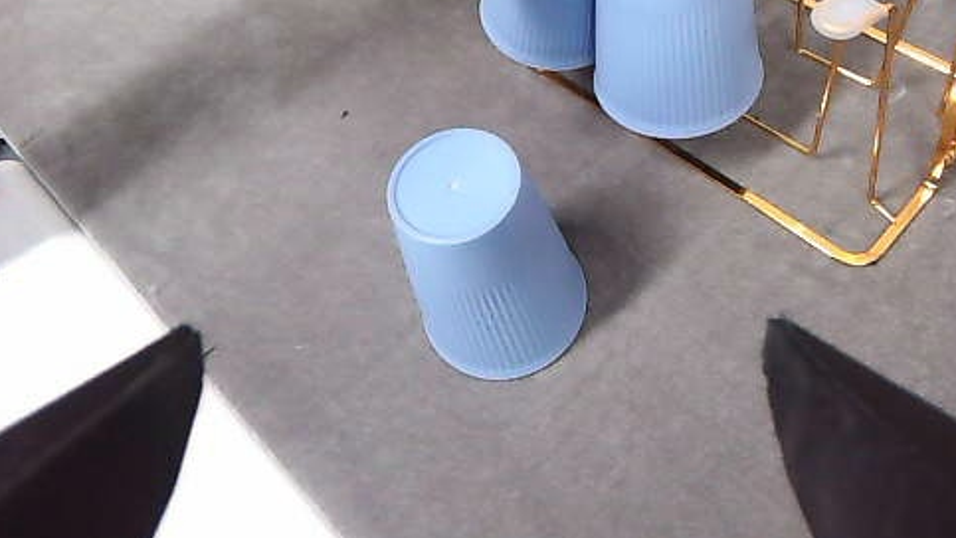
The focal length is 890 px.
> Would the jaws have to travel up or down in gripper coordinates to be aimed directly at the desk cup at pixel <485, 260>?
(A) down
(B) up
A
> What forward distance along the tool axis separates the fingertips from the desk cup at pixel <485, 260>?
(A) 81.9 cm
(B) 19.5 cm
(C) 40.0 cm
B
